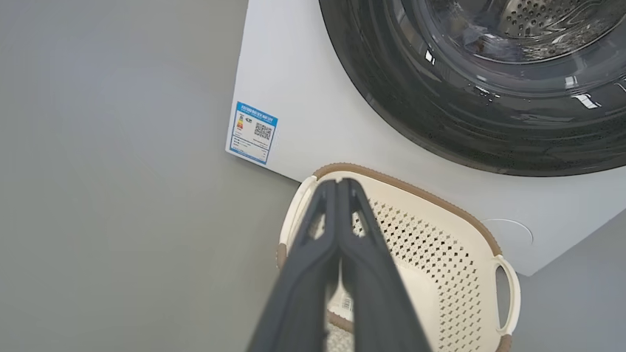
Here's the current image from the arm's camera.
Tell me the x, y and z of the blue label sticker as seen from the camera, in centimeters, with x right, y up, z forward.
(-14.0, -0.8, 54.3)
